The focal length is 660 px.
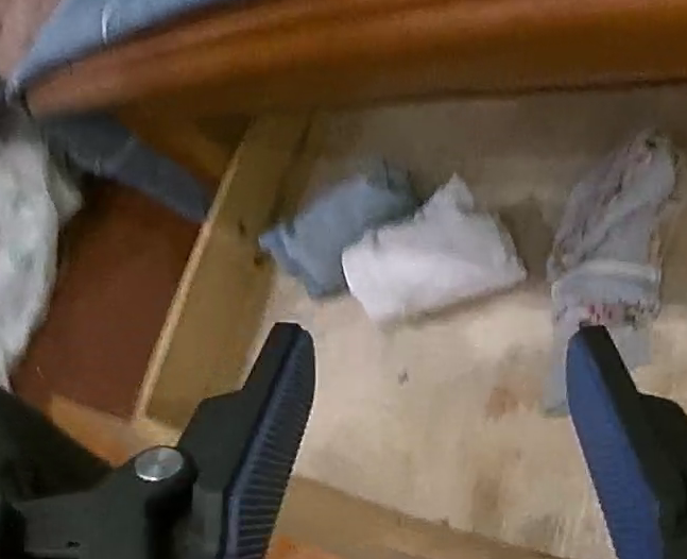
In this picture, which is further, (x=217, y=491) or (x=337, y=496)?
(x=337, y=496)

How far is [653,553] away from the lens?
0.232 feet

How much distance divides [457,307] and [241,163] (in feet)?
0.603

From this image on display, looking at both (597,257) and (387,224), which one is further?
(387,224)

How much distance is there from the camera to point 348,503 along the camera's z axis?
1.095 feet

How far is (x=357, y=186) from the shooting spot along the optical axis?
40.4 cm

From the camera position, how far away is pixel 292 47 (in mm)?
212

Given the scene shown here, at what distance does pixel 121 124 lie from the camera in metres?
0.427

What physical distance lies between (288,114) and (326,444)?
0.794 ft

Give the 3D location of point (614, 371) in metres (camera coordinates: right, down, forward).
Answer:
(0.043, 0.016, 0.100)

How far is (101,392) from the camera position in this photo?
102.6 cm

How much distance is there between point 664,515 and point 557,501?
25.8 cm

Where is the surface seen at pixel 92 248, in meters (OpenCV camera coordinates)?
(-0.481, -0.045, 1.191)

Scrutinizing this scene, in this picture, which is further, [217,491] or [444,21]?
[444,21]

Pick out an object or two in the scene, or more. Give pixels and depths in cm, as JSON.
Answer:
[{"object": "wooden drawer", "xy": [195, 281], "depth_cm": 43.4}]

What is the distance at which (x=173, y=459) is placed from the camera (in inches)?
3.40

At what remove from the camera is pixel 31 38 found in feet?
2.475

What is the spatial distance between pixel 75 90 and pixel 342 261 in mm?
183
